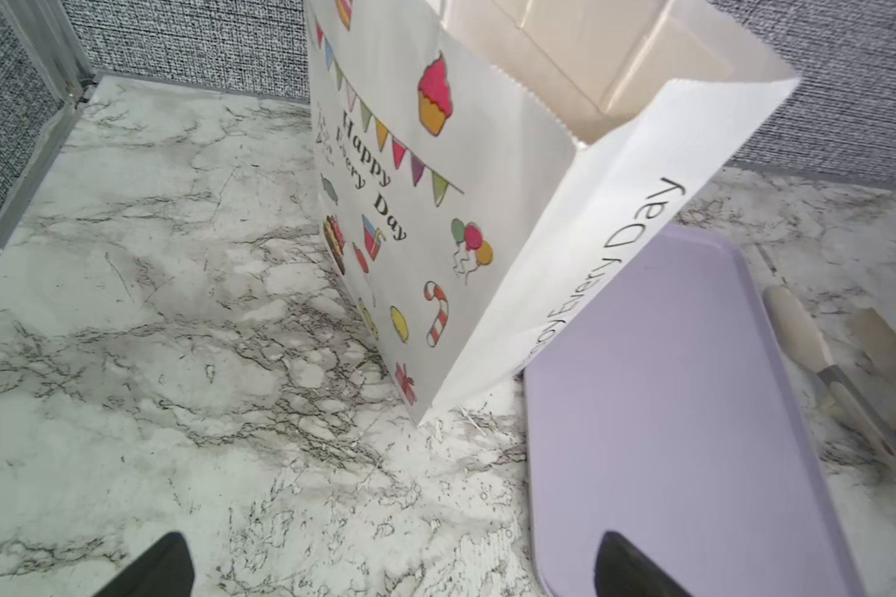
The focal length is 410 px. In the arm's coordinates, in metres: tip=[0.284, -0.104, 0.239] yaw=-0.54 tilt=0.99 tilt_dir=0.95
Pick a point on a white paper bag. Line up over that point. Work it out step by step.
White paper bag: at (504, 170)
Going straight down, the gripper lands at: (342, 567)
Error right in the picture: about 0.040 m
Error up in the picture: about 0.110 m
Picture right, in the arm's axes = (cos(yaw), sin(yaw)) = (cos(-0.54), sin(-0.54)) = (0.858, -0.514)
Picture up, in the arm's axes = (-sin(yaw), cos(yaw)) = (0.514, 0.858)
Move = error right * picture right + error up * picture up = 0.040 * (0.858, -0.514) + 0.110 * (0.514, 0.858) = (0.091, 0.074) m
Target = tip + move = (0.284, -0.104) + (0.091, 0.074) = (0.375, -0.030) m
Distance to move = sqrt(0.091^2 + 0.074^2) = 0.117 m
Already lined up (within 0.02 m)? 0.117 >= 0.02, so no
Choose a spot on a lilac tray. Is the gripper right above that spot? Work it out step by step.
Lilac tray: at (673, 455)
Going straight down, the gripper lands at: (342, 567)
Error right in the picture: about 0.286 m
Error up in the picture: about 0.079 m
Picture right, in the arm's axes = (cos(yaw), sin(yaw)) = (cos(-0.54), sin(-0.54)) = (0.858, -0.514)
Picture up, in the arm's axes = (-sin(yaw), cos(yaw)) = (0.514, 0.858)
Move = error right * picture right + error up * picture up = 0.286 * (0.858, -0.514) + 0.079 * (0.514, 0.858) = (0.286, -0.079) m
Target = tip + move = (0.284, -0.104) + (0.286, -0.079) = (0.570, -0.183) m
Distance to move = sqrt(0.286^2 + (-0.079)^2) = 0.297 m
Lined up (within 0.02 m)? 0.297 >= 0.02, so no
